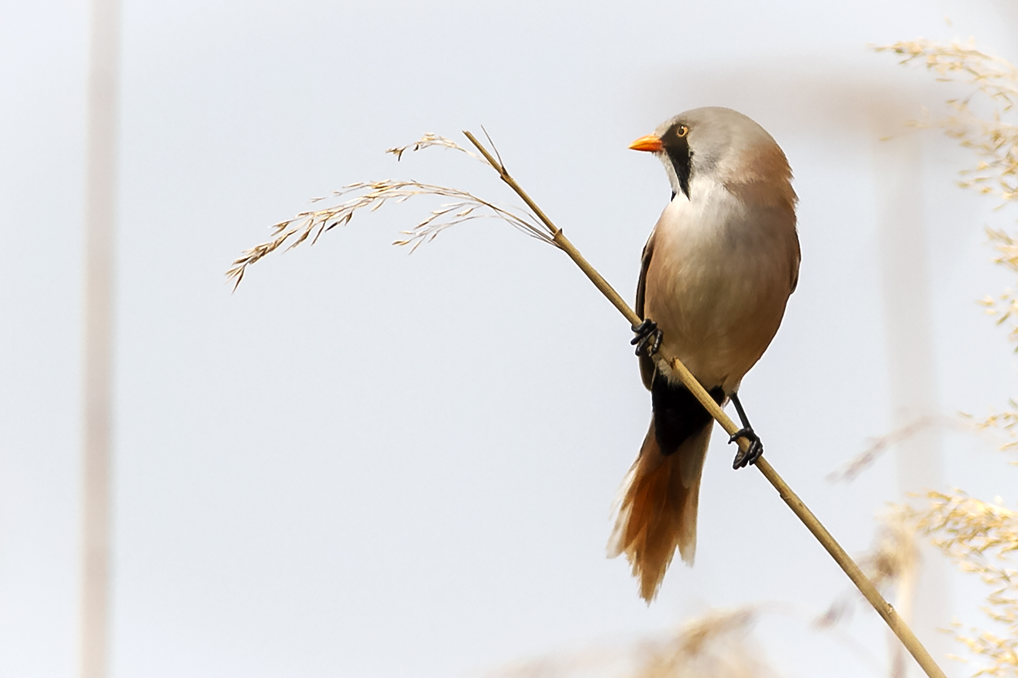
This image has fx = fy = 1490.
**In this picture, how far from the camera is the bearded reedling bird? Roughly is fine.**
Approximately 16 in

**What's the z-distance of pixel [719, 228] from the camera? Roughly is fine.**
Approximately 16 in

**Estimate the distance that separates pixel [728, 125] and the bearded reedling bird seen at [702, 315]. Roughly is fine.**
Approximately 2 in

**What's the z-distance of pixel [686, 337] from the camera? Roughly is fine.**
Approximately 17 in

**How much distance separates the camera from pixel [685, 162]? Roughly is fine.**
Approximately 16 in

